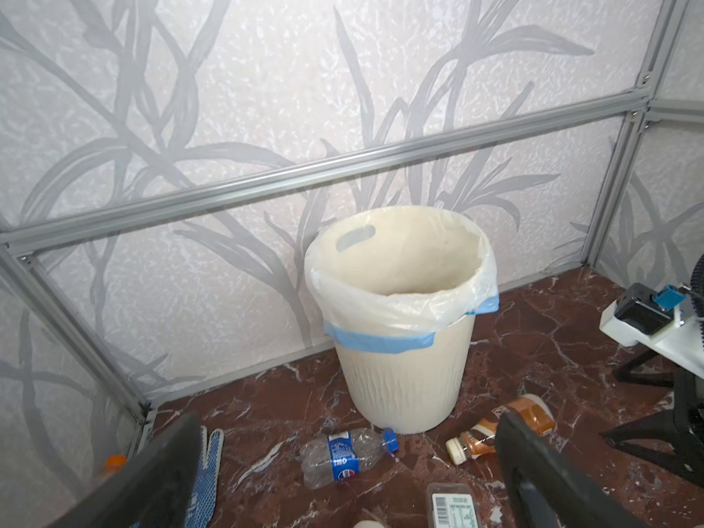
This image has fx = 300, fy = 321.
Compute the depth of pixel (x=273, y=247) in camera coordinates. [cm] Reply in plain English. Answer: It's 58.7 cm away.
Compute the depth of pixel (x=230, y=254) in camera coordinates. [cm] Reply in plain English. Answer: It's 56.6 cm away.
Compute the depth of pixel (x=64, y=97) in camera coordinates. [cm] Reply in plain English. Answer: It's 39.4 cm away.
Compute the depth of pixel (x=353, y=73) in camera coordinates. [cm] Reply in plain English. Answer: It's 48.5 cm away.
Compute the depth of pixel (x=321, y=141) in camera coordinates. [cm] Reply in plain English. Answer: It's 52.0 cm away.
